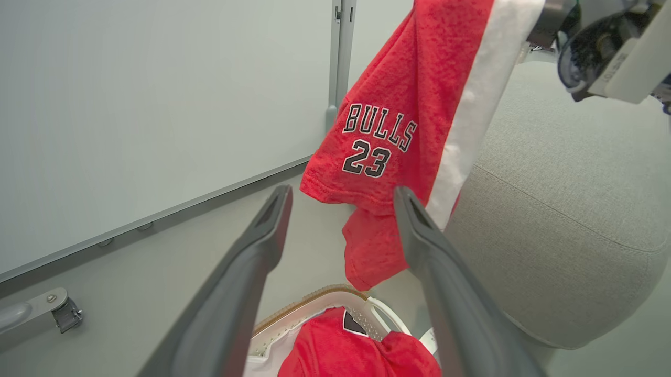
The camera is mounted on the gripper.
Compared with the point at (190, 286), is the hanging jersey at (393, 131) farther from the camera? no
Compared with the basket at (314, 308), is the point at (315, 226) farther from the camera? yes
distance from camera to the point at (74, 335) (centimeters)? Around 46.5 cm.
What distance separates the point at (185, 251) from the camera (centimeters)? Around 63.4 cm.
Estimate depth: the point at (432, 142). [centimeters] 18.2 cm.
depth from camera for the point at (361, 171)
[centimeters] I'd say 22.0 cm.
